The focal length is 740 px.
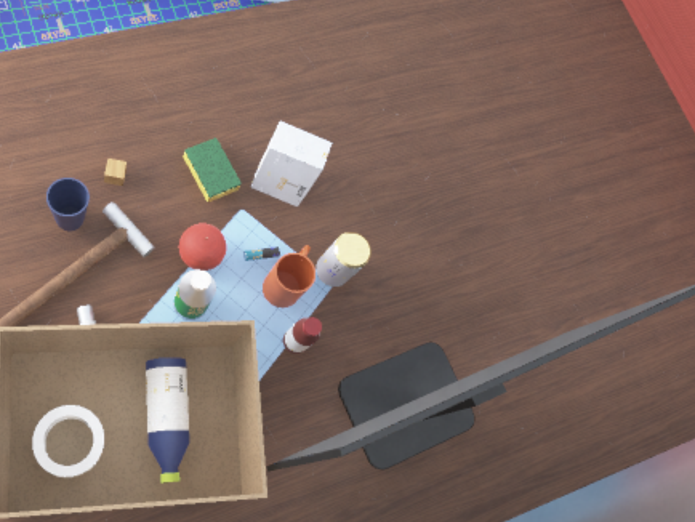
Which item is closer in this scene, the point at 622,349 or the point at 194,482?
the point at 194,482

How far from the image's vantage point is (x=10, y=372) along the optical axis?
3.675 ft

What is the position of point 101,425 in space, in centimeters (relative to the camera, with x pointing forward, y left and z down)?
(116.2, 40.0, 26.9)

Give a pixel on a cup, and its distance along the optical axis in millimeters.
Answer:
(68, 202), 1241 millimeters

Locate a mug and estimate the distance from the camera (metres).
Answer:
(292, 277), 1.347 metres

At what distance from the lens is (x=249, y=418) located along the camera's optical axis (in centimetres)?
114.2

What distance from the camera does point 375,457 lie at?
1.287 m

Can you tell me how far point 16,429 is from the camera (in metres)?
1.118

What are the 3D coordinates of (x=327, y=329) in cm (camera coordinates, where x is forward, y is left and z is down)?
(134.3, 3.9, 12.4)

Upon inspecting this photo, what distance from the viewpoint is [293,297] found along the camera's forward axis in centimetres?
126.1

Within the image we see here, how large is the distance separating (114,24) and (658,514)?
188.2 cm

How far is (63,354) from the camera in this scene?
1.176 m

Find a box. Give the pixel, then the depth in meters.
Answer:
(290,164), 1.262 meters

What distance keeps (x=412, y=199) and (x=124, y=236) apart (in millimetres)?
572

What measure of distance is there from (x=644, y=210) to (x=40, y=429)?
4.214 feet

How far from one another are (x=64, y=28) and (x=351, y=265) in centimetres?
139.2

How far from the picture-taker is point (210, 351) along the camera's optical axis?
4.125 ft

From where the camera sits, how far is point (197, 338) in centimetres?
118.4

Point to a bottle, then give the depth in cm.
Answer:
(167, 413), 113.8 cm
